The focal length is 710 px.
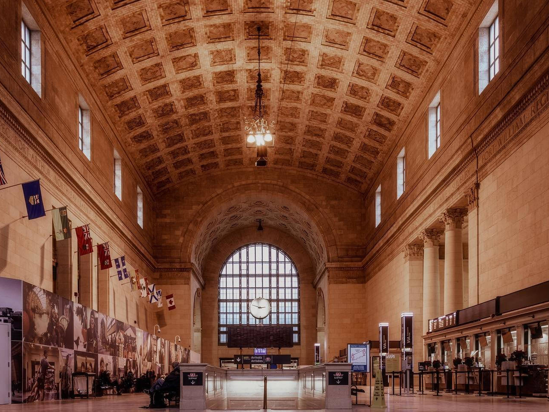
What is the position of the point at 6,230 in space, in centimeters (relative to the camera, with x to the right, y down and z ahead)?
(-685, 61, 1807)

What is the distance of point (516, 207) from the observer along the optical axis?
62.3 feet

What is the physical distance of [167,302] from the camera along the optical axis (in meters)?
40.3

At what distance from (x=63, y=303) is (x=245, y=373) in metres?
14.1

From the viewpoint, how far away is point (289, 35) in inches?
1083

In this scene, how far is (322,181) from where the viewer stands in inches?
1706

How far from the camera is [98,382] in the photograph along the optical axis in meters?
22.2

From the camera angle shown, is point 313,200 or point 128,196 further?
point 313,200

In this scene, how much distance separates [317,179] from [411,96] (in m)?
14.7

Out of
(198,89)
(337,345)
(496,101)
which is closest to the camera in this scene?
(496,101)

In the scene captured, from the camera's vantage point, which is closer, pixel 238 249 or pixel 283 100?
pixel 283 100

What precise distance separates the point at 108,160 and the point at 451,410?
2175 cm

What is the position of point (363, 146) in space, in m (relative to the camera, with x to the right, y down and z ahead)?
(4.57, -3.06, 36.33)

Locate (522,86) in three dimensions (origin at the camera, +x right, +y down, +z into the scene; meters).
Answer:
(6.43, -3.10, 18.35)

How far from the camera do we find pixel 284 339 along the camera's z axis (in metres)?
52.9

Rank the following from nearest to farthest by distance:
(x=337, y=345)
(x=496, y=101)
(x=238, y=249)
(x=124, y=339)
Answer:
(x=496, y=101)
(x=124, y=339)
(x=337, y=345)
(x=238, y=249)

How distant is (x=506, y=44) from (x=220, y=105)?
1668 centimetres

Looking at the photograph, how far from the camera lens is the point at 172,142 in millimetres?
36389

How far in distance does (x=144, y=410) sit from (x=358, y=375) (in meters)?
25.4

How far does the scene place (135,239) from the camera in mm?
35852

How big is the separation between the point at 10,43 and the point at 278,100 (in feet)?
53.8

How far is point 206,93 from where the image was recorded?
32146 millimetres

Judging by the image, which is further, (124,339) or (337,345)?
(337,345)
